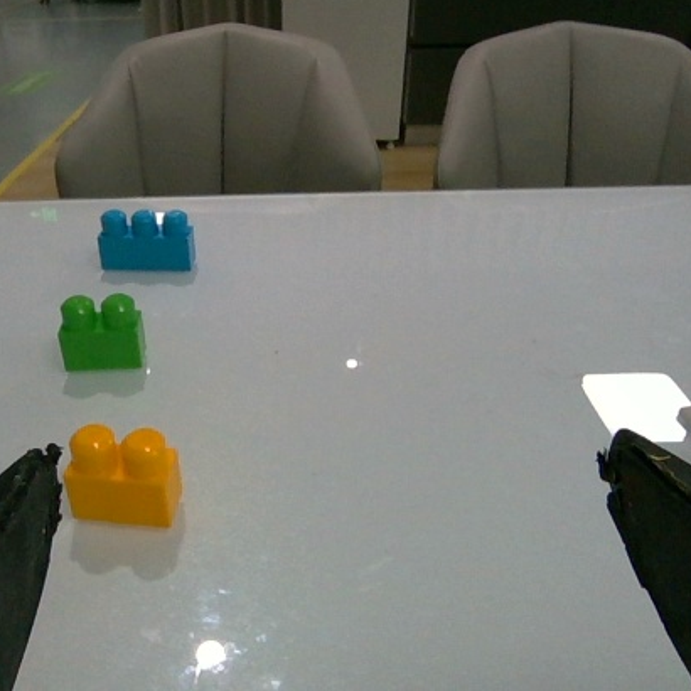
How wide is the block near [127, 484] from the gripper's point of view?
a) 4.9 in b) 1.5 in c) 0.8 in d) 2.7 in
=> d)
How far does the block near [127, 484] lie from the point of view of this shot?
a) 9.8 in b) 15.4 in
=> b)
